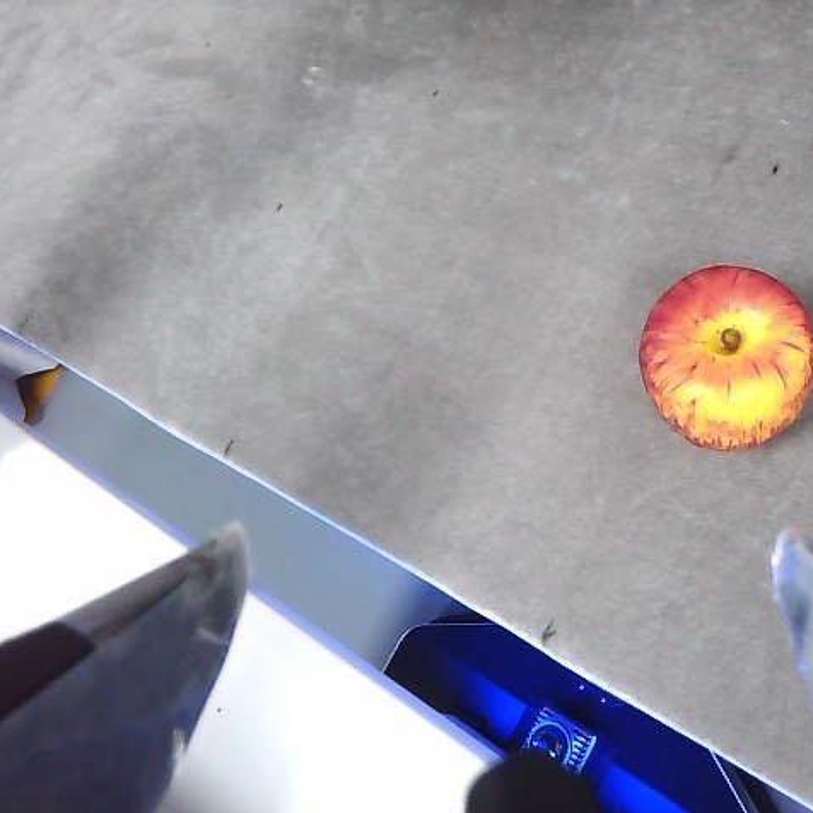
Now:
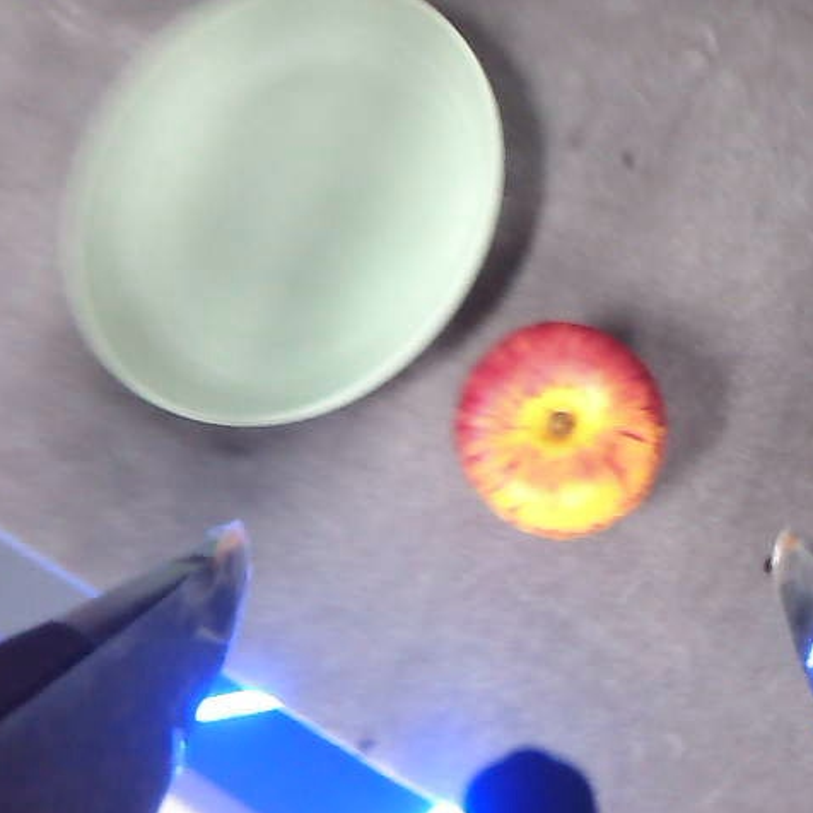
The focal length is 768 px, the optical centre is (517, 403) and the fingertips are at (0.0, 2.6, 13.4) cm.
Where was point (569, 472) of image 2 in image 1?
[740, 371]
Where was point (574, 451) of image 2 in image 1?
[743, 357]
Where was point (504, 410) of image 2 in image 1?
[686, 326]
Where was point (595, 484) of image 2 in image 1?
[762, 380]
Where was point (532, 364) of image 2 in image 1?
[708, 293]
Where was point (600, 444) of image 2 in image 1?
[765, 351]
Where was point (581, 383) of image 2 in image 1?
[749, 307]
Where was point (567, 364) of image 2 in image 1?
[738, 292]
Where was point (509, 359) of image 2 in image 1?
[691, 289]
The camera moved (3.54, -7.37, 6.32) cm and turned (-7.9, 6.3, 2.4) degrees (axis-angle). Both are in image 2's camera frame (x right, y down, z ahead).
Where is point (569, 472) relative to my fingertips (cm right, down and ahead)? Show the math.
In image 1: (740, 371)
Lens distortion: small
Without the rotation = (740, 371) rotated by (7.9, -6.3, -2.4) degrees = (650, 258)
Parallax in y = 258 - 472 = -214 px
Pixels from centre = 258 - 403 = -145 px
Depth = (focal length · move down - pixels from centre · move ahead) / parallax = (768 · (-7.37) - (-145) · 6.32) / (-214) = (-5660.16 - (-916.4)) / (-214) = -4743.76 / (-214) = 22.2 cm
Right of the camera = (x - centre x) · depth / focal length = (569 - 517) · 22.2 / 768 = 1.5 cm
Down from the camera = (y - centre y) · depth / focal length = (472 - 403) · 22.2 / 768 = 2.0 cm
From the fingertips = (right, down, depth) - fingertips = (1.5, 2.0, 22.2) - (0.0, 2.6, 13.4) = (1.5, -0.6, 8.8) cm
Would closing now pinch that exact spot? no
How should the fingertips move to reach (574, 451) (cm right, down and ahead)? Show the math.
In image 1: (743, 357)
Lens distortion: small
Without the rotation = (743, 357) rotated by (7.9, -6.3, -2.4) degrees = (653, 244)
Parallax in y = 244 - 451 = -207 px
Pixels from centre = 244 - 403 = -159 px
Depth = (focal length · move down - pixels from centre · move ahead) / parallax = (768 · (-7.37) - (-159) · 6.32) / (-207) = (-5660.16 - (-1004.88)) / (-207) = -4655.28 / (-207) = 22.5 cm
Right of the camera = (x - centre x) · depth / focal length = (574 - 517) · 22.5 / 768 = 1.7 cm
Down from the camera = (y - centre y) · depth / focal length = (451 - 403) · 22.5 / 768 = 1.4 cm
From the fingertips = (right, down, depth) - fingertips = (1.7, 1.4, 22.5) - (0.0, 2.6, 13.4) = (1.7, -1.2, 9.1) cm
Would closing now pinch that exact spot? no
